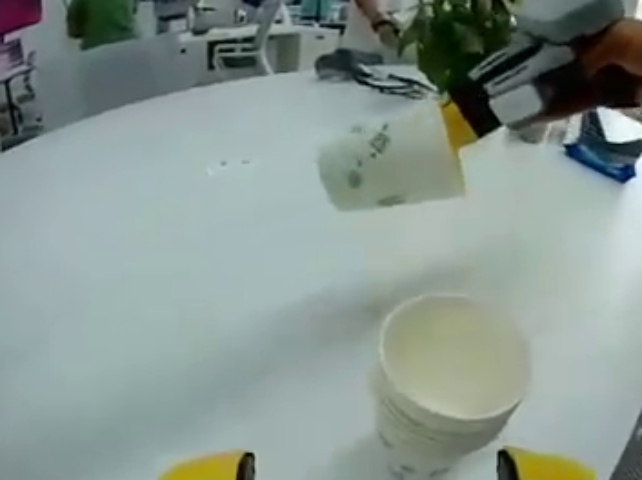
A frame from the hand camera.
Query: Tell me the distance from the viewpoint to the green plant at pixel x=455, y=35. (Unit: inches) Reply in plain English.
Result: From where the picture was taken, the green plant at pixel x=455, y=35 is about 27.2 in away.
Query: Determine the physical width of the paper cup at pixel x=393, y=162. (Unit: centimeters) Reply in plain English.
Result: The paper cup at pixel x=393, y=162 is roughly 5.4 cm across.
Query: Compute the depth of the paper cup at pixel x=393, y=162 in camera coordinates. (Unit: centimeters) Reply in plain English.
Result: From where the picture was taken, the paper cup at pixel x=393, y=162 is about 23.2 cm away.
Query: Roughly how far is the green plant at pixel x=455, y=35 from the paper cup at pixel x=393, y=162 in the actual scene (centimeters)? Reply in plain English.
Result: Measured in 3D, the distance from the green plant at pixel x=455, y=35 to the paper cup at pixel x=393, y=162 is 65.9 cm.
